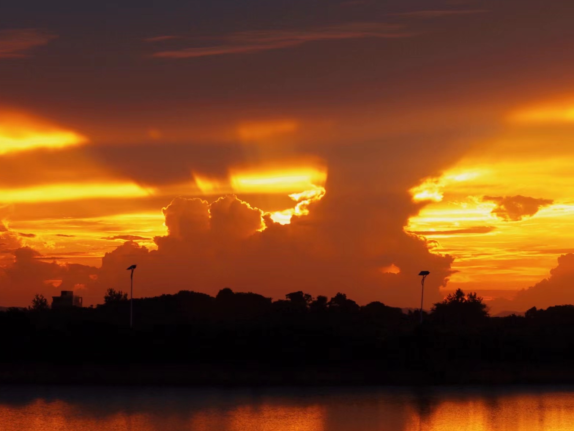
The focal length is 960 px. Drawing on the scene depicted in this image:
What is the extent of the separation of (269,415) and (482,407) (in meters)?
15.7

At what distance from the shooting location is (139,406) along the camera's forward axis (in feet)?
208

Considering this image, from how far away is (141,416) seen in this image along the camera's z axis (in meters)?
56.0

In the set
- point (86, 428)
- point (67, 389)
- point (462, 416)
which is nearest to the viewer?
point (86, 428)

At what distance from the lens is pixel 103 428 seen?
49.1 m

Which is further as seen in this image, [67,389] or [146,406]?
[67,389]

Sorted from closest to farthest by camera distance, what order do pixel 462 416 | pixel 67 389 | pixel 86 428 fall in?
pixel 86 428
pixel 462 416
pixel 67 389

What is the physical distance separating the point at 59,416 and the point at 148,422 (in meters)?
6.41

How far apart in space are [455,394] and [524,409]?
1237cm

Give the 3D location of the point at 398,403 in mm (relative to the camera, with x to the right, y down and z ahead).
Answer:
(7748, 13105, 67168)

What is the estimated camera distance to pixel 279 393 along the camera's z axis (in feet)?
248

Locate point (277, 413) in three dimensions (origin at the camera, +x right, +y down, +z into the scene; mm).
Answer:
(-580, 12277, 59510)

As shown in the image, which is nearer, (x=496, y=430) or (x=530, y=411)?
(x=496, y=430)

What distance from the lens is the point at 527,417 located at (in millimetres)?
58239

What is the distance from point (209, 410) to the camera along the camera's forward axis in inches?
2399

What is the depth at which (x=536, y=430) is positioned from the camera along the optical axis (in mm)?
50926

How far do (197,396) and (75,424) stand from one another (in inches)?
852

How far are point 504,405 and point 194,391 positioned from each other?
2410cm

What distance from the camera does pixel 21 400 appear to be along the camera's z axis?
66.4 m

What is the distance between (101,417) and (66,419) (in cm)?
231

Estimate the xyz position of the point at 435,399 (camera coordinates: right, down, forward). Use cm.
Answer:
(1096, 1357, 7102)

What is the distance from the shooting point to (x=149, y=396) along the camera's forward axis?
7096cm

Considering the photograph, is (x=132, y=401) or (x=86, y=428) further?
(x=132, y=401)
